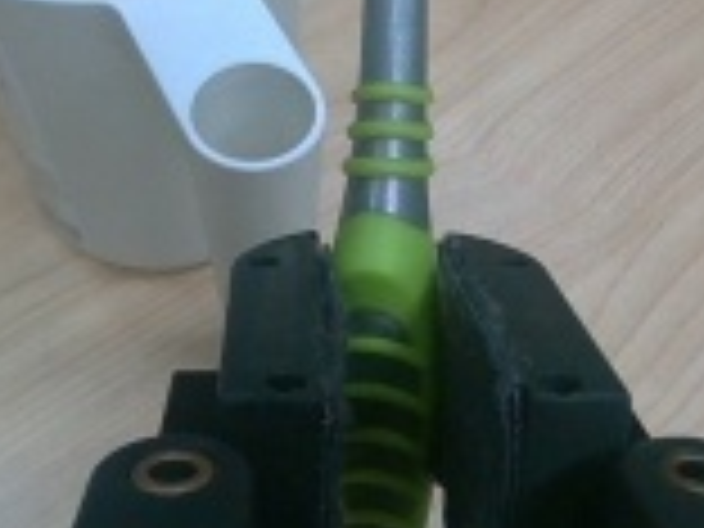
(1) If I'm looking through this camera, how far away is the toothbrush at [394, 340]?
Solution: 9.9 cm.
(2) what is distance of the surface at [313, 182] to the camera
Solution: 16.5 cm.
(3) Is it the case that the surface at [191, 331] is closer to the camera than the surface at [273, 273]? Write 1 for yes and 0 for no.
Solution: 0
